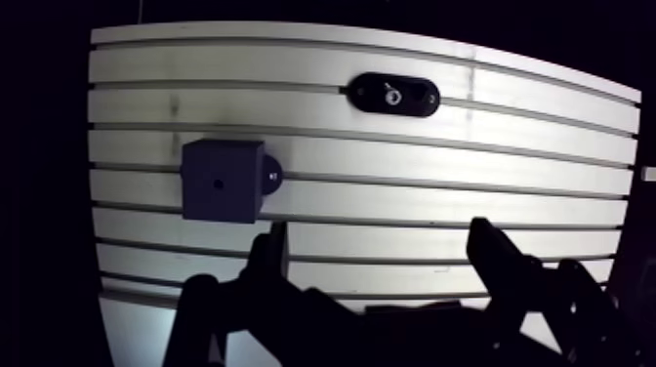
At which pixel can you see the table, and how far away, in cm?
(547, 176), 43.5 cm

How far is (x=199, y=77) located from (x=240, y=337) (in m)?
0.329

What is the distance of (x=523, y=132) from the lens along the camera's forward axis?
0.421m

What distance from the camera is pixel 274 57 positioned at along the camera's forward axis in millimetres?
398

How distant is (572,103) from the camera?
16.32 inches

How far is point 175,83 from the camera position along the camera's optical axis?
40.4 cm

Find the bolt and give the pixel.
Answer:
(390,94)

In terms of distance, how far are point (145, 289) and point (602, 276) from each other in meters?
0.704

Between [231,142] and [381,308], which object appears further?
[381,308]

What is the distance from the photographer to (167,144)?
414mm

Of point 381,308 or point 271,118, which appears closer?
point 271,118

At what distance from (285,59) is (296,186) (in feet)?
0.477

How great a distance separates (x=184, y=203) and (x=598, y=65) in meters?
0.577

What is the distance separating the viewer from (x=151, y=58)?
393mm

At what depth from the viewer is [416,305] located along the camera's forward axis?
46.7cm

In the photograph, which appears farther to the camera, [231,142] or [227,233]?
[227,233]

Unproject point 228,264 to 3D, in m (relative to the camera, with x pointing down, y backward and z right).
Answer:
(0.095, -0.449, -0.105)

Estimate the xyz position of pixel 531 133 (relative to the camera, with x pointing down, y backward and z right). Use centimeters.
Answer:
(-7.0, -42.2, 28.1)

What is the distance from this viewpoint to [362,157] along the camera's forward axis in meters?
0.424
